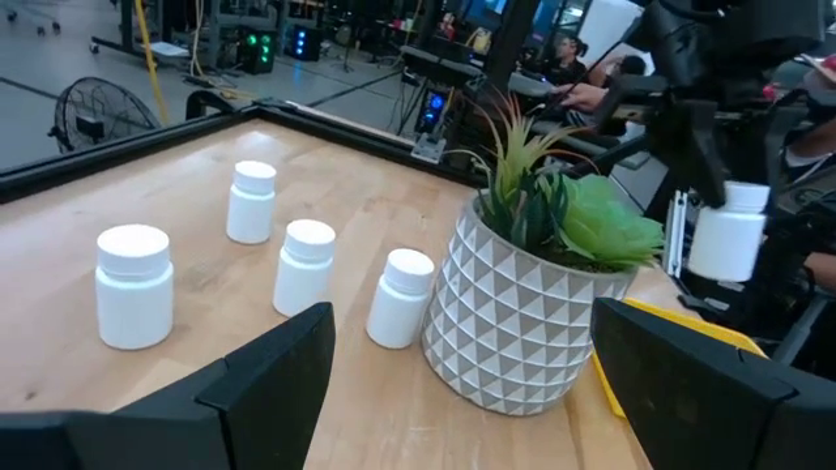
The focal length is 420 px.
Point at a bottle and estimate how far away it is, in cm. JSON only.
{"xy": [728, 234], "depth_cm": 30.7}
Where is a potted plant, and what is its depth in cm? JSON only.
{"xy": [524, 307], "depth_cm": 26.4}
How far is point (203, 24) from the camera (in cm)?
407.6
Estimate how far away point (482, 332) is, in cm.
28.3
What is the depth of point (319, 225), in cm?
32.1
